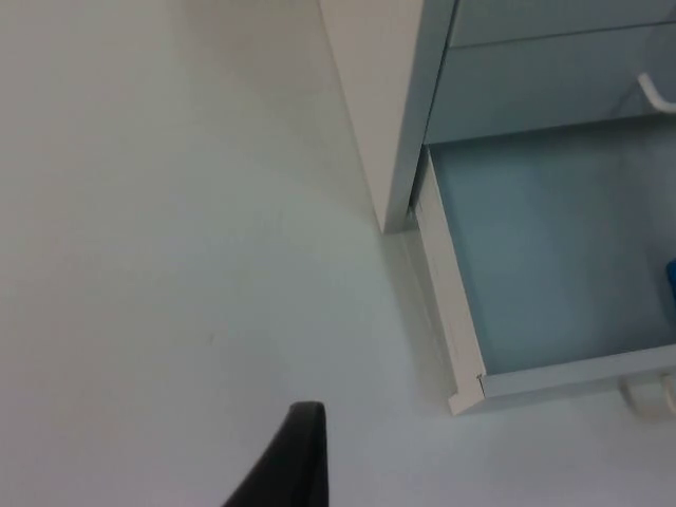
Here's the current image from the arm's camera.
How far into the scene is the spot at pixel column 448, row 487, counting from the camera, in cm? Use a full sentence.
Relative to the camera, the spot at pixel column 448, row 487 sits at a depth of 39.0 cm.
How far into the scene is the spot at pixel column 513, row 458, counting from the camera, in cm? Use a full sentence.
Relative to the camera, the spot at pixel column 513, row 458 sits at a depth of 39.9 cm.
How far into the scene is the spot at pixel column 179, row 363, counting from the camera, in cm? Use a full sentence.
Relative to the camera, the spot at pixel column 179, row 363 sits at a depth of 42.0 cm.
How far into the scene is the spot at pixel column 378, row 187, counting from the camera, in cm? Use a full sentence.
Relative to the camera, the spot at pixel column 378, row 187 sits at a depth of 45.1 cm.
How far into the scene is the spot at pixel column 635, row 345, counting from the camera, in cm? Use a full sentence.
Relative to the camera, the spot at pixel column 635, row 345 sits at a depth of 43.2 cm.
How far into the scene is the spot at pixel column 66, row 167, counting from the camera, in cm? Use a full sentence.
Relative to the camera, the spot at pixel column 66, row 167 sits at a depth of 49.1 cm.
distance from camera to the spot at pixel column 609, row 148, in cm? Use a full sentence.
The distance from the camera to the spot at pixel column 609, row 148 is 48.6 cm.
